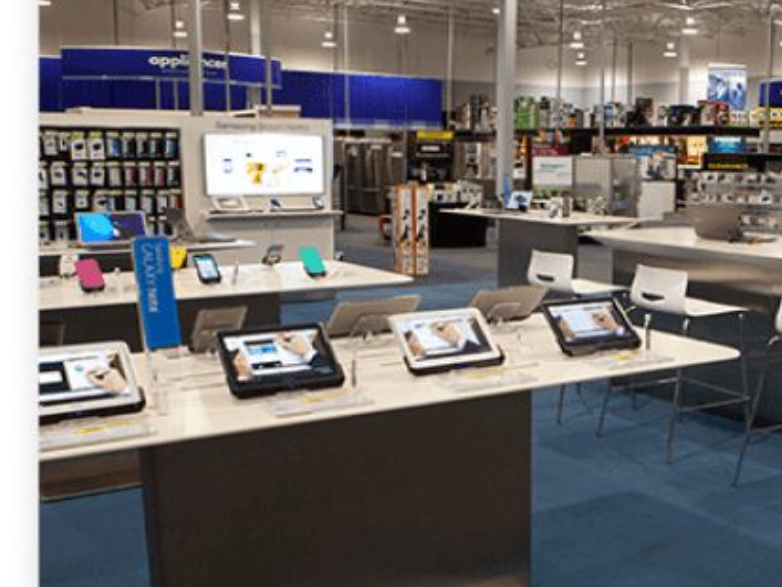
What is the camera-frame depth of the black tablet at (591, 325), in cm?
329.7
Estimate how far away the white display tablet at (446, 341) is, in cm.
301.4
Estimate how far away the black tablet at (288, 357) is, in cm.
273.2
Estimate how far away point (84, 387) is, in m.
2.451
